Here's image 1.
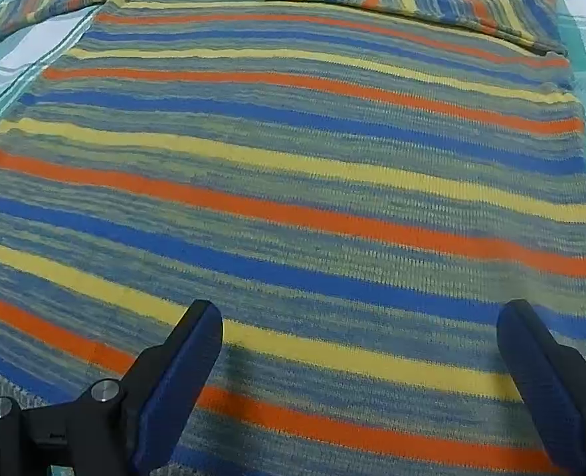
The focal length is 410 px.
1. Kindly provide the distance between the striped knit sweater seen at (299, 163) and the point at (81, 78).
Roughly 18.2cm
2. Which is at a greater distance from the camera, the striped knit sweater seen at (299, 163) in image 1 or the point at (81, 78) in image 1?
The point at (81, 78) in image 1
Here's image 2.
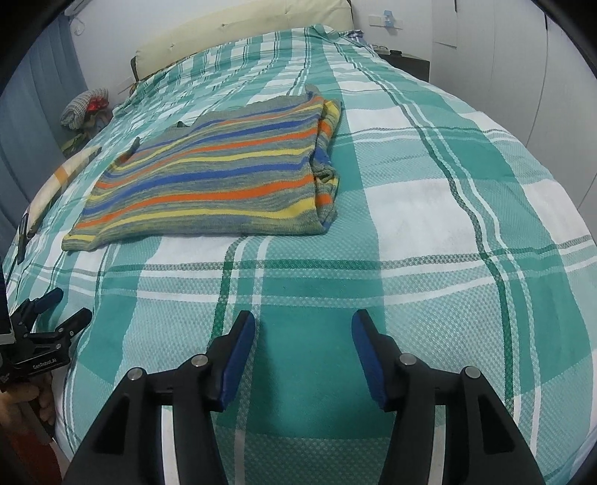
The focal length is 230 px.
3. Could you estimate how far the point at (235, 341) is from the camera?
Roughly 8.8cm
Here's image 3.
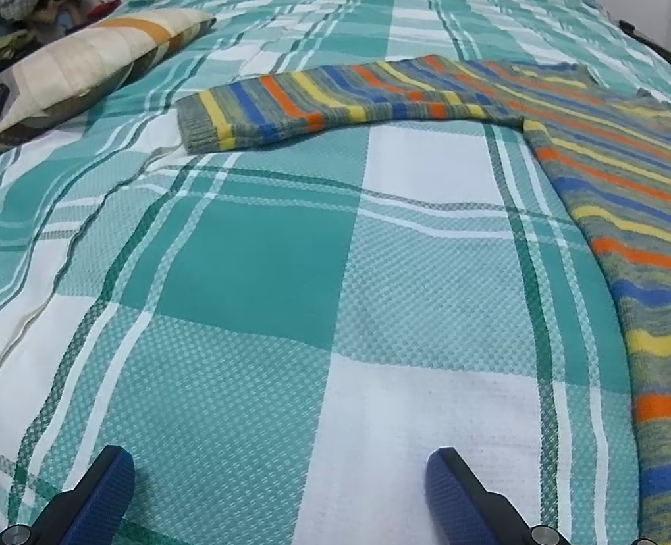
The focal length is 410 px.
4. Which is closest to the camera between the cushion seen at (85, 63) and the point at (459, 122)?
The point at (459, 122)
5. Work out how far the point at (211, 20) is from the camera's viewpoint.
Roughly 56.9cm
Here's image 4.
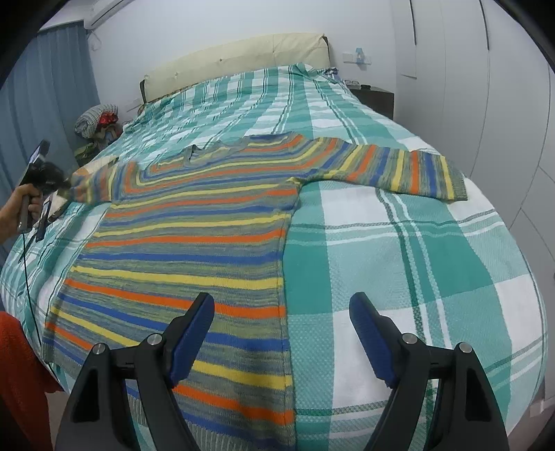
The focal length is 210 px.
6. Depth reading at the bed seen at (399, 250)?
Roughly 18.7cm
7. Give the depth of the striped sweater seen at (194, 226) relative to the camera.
Roughly 25.7cm
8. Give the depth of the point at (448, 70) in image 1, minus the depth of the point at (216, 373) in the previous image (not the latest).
8.4cm
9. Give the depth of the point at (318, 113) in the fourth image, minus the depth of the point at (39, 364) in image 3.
45.6cm
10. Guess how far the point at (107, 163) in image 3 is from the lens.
Roughly 23.6cm
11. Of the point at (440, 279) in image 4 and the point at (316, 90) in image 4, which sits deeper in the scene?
The point at (316, 90) in image 4
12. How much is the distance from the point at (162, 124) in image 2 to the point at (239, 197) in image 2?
Roughly 46.6cm
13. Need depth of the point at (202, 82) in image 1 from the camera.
Roughly 22.2cm
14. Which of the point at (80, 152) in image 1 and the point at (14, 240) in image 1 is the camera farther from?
The point at (80, 152) in image 1
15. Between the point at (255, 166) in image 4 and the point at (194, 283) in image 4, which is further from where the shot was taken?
The point at (255, 166) in image 4
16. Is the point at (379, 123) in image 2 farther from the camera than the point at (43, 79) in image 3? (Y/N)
N
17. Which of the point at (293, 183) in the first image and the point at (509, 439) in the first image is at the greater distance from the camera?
The point at (293, 183) in the first image
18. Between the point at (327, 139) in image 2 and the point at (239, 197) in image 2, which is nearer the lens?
The point at (239, 197) in image 2
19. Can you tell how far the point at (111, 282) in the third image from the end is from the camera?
Roughly 15.1cm
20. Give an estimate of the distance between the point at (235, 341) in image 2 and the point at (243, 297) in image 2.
Roughly 4.3cm
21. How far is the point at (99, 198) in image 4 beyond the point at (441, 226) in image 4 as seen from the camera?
Roughly 19.5cm
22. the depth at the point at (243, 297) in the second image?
Roughly 13.0cm
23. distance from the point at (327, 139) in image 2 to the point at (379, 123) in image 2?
Roughly 7.8cm
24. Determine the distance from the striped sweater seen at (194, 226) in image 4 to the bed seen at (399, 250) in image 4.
Roughly 23.7cm
